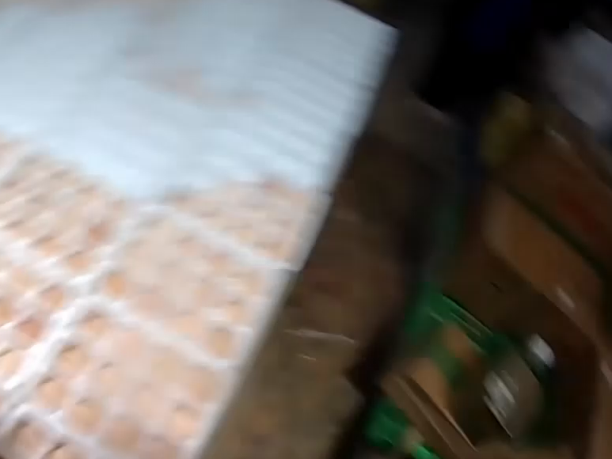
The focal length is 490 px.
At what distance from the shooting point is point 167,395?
608 millimetres

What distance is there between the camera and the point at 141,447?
0.56m

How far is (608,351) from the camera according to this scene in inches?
59.47

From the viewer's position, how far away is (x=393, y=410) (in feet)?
4.55

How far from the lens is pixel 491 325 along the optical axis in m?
1.54

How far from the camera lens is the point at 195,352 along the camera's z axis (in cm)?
65.0

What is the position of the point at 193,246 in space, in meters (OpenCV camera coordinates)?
(-0.173, 0.026, 0.740)

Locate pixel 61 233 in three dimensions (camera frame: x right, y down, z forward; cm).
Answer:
(-36.9, -0.1, 67.8)

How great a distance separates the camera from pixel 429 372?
56.22 inches

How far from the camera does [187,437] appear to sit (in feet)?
1.93

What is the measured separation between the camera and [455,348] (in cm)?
147.3
